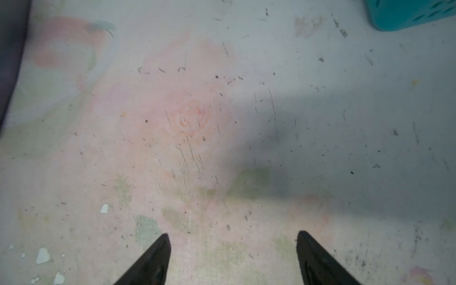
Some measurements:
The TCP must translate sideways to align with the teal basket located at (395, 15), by 13.4 cm to the right.
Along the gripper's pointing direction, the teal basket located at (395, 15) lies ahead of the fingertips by 10.1 cm.
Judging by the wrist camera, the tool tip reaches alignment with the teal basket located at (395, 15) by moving up.
